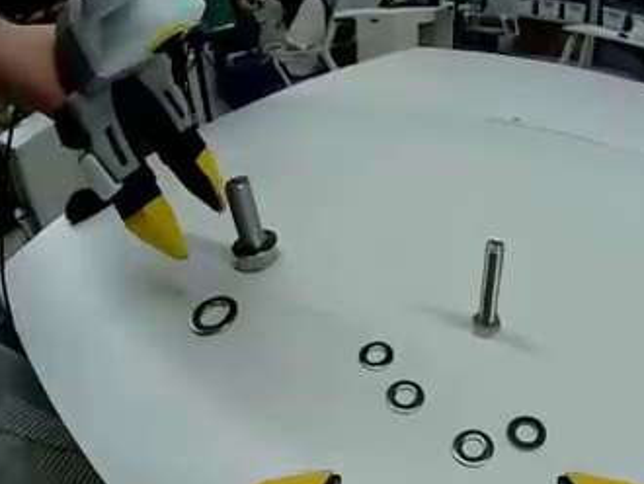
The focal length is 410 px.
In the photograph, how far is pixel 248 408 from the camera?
210 mm

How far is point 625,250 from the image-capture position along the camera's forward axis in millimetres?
256

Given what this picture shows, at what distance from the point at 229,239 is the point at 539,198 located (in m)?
0.279

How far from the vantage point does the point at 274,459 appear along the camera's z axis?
7.14 inches

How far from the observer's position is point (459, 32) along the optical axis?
12.924 ft

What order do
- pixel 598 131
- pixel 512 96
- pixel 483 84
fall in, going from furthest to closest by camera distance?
pixel 483 84 → pixel 512 96 → pixel 598 131

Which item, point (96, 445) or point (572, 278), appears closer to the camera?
point (96, 445)

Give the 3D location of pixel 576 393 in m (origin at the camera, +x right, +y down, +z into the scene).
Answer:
(0.129, 0.077, 0.172)

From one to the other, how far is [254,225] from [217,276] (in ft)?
0.170

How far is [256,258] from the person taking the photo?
0.306 metres

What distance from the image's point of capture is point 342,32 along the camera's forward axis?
3.872 meters

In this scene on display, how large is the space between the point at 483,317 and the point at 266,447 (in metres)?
0.139

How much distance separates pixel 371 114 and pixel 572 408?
0.509m

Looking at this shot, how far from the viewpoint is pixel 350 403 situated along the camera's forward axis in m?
0.201

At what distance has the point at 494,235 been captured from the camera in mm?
298

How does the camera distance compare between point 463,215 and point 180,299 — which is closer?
point 180,299

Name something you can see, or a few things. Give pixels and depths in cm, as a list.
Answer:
- tall stud [488,285]: 20.4 cm
- large washer [213,315]: 28.0 cm
- short stud [248,219]: 29.8 cm

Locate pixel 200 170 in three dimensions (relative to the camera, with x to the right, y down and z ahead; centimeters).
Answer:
(-9.0, -5.2, 28.8)
